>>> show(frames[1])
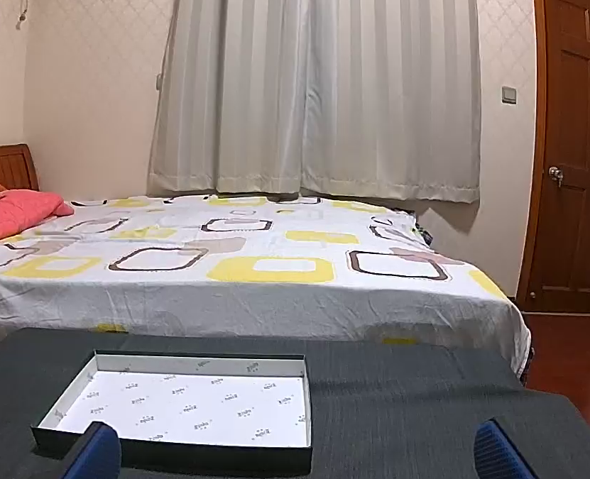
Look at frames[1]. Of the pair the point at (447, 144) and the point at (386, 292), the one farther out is the point at (447, 144).
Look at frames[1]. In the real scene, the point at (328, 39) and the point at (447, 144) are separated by 0.79 meters, point to point.
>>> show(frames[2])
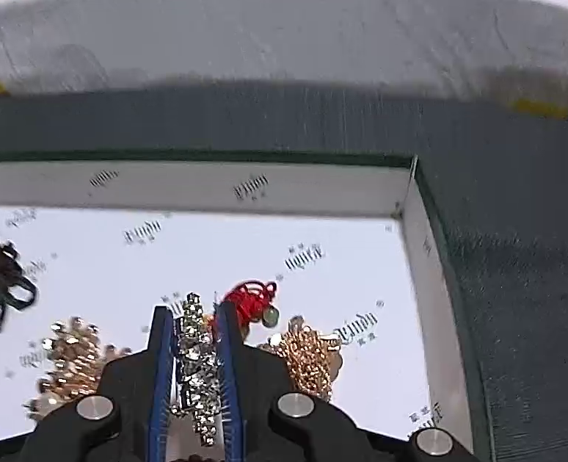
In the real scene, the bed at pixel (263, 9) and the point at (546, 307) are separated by 0.31 meters, point to point.
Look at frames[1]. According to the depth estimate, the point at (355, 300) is 0.80 meters from the camera.
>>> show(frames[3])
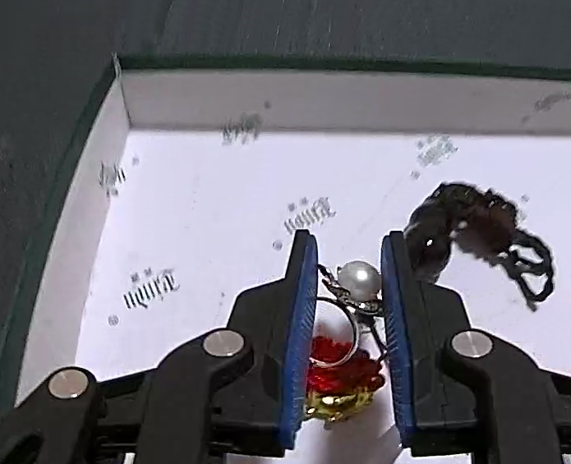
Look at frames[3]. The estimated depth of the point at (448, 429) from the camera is 0.07 meters.
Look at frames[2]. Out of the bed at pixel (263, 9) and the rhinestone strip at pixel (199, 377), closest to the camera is the rhinestone strip.
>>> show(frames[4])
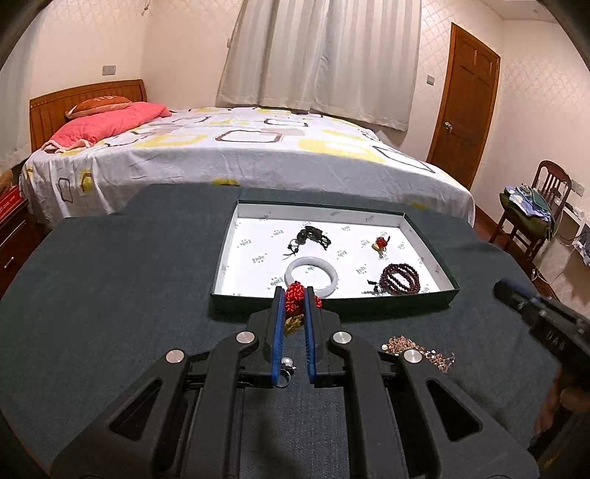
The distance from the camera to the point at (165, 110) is 1.24 meters.
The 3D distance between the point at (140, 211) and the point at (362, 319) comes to 0.45 meters.
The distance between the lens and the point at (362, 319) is 0.25 meters.
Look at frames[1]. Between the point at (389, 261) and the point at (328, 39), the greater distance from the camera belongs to the point at (328, 39).
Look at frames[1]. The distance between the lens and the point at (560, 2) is 1.93 meters.
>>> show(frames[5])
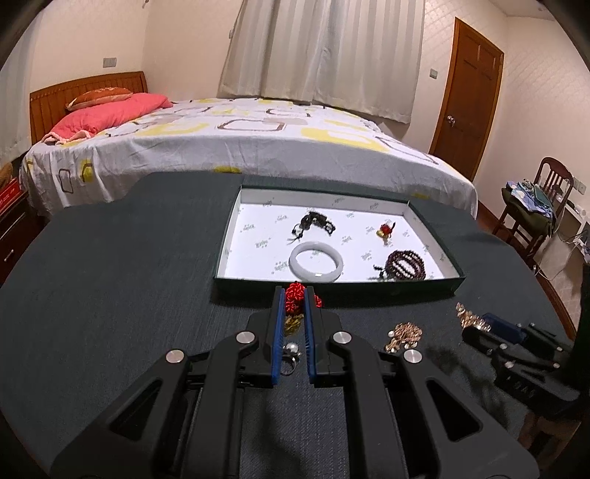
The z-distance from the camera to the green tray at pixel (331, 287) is 0.23 meters.
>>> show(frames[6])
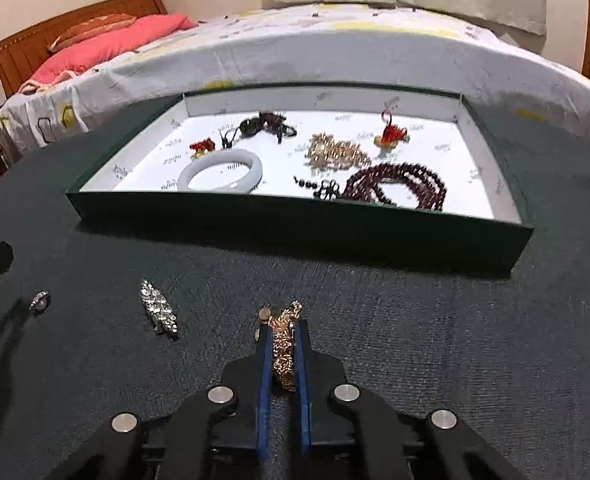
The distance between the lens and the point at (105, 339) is 0.15 meters.
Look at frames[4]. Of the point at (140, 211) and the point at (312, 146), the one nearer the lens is the point at (140, 211).
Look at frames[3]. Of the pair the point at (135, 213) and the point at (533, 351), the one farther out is the point at (135, 213).
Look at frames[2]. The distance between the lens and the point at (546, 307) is 0.18 meters.
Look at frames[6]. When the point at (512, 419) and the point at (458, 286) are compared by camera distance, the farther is the point at (458, 286).
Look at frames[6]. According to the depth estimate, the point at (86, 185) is 0.23 meters from the camera.
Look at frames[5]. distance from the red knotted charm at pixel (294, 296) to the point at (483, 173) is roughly 3.00 meters
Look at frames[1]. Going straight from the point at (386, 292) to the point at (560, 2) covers 2.35 meters.
